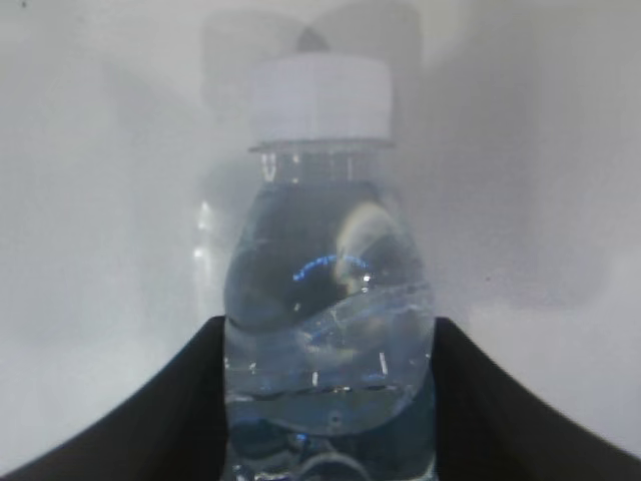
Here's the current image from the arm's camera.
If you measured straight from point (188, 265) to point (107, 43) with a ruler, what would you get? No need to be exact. Close to 6 centimetres.
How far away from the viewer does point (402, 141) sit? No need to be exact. Depth: 14 centimetres.
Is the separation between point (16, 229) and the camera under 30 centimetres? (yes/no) Yes.
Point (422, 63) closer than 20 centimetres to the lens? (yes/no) Yes.
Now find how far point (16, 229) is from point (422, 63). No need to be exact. 12 centimetres or so.
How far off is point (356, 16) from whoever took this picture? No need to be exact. Point (356, 16) sits about 13 centimetres away.
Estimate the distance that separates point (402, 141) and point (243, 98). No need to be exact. My estimate is 5 centimetres.
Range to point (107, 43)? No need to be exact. Somewhere near 13 centimetres.
